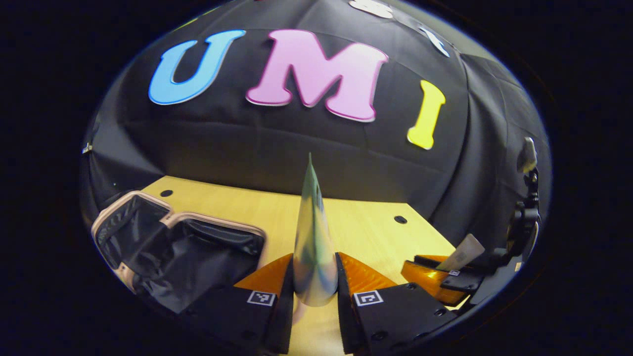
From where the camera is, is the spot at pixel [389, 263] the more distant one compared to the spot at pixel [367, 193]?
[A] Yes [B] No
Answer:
[B]
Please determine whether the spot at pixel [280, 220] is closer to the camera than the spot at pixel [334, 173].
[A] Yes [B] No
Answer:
[A]
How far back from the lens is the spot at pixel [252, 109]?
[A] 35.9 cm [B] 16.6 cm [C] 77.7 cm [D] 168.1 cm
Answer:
[A]
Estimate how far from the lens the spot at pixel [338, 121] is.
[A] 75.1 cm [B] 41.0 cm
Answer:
[B]
